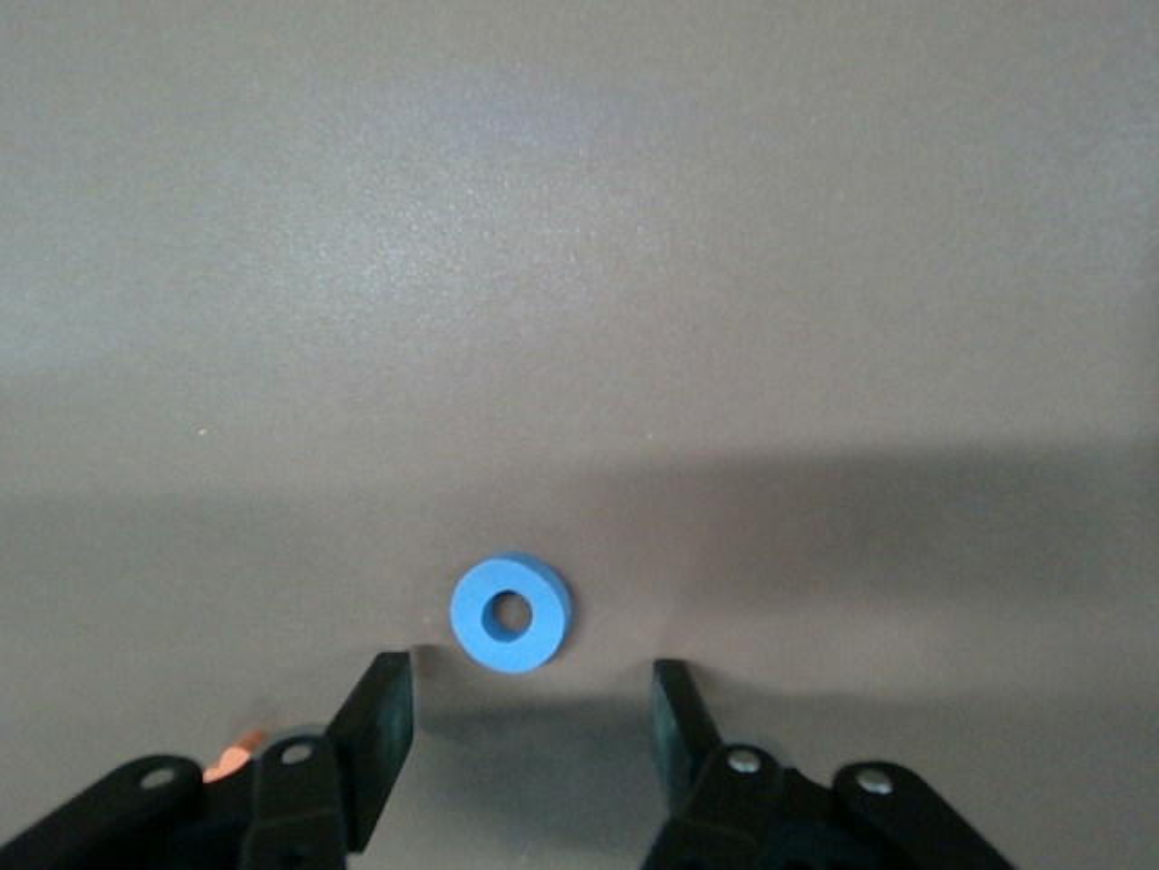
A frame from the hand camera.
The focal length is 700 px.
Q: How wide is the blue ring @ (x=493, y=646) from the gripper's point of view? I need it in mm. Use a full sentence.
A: Edge to edge, the blue ring @ (x=493, y=646) spans 26 millimeters.
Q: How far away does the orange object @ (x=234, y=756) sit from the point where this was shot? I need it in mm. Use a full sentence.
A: The orange object @ (x=234, y=756) appears at a camera distance of 163 millimeters.
